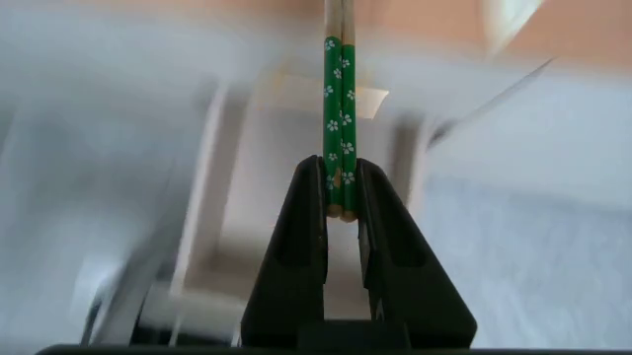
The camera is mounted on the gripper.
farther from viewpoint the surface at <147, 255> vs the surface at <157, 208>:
surface at <157, 208>
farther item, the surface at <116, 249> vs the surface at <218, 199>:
surface at <116, 249>
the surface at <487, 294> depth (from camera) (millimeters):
923
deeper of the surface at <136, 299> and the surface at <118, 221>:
surface at <118, 221>
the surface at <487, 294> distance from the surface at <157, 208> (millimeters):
1011
